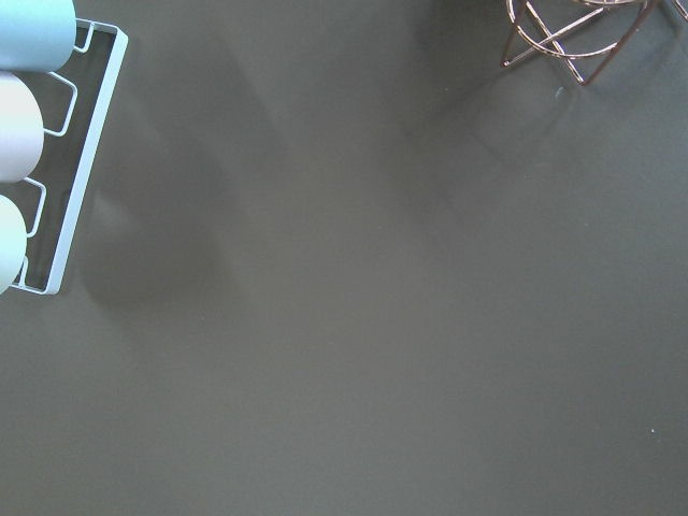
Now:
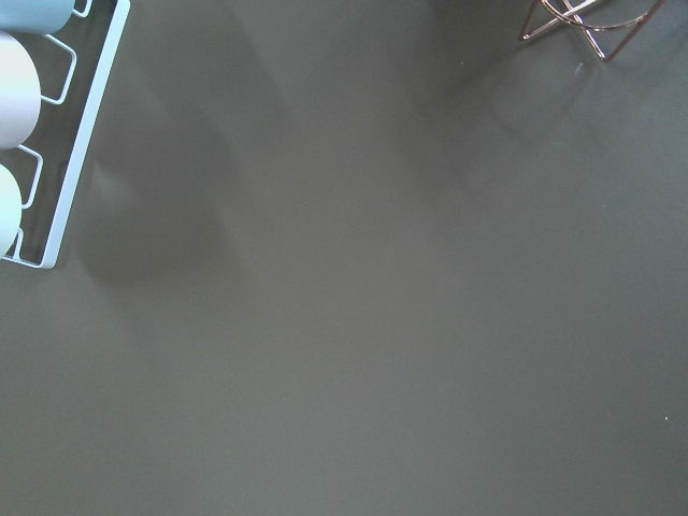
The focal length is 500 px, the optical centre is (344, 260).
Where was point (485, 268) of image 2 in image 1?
[473, 286]
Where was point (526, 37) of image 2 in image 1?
[507, 63]
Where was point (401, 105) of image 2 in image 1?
[389, 131]
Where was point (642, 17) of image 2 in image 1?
[616, 45]
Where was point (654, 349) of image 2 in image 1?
[639, 363]
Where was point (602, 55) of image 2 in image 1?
[581, 79]
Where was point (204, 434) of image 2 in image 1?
[204, 453]
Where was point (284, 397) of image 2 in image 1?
[281, 415]
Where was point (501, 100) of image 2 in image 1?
[485, 124]
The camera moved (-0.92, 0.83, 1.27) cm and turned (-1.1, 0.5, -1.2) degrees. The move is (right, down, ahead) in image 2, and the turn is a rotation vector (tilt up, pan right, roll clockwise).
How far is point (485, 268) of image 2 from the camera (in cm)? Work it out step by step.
Match in image 1: (473, 286)
Lens distortion: small
Without the rotation = (473, 286) rotated by (1.1, -0.5, 1.2) degrees = (468, 279)
Disparity in x = 468 − 485 = -17 px
Pixels from centre = 468 − 344 = 124 px
Depth = (focal length × move right − pixels from centre × move ahead) ÷ disparity = (500 × (-0.92) − 124 × 1.27) ÷ (-17) = (-460 − 157.48) ÷ (-17) = -617.48 ÷ (-17) = 36.3 cm
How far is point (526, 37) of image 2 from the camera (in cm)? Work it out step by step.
Match in image 1: (507, 63)
Lens distortion: small
Without the rotation = (507, 63) rotated by (1.1, -0.5, 1.2) degrees = (508, 56)
Disparity in y = 56 − 37 = 19 px
Pixels from centre = 56 − 260 = -204 px
Depth = (focal length × move down − pixels from centre × move ahead) ÷ disparity = (500 × 0.83 − (-204) × 1.27) ÷ 19 = (415 − (-259.08)) ÷ 19 = 674.08 ÷ 19 = 35.5 cm
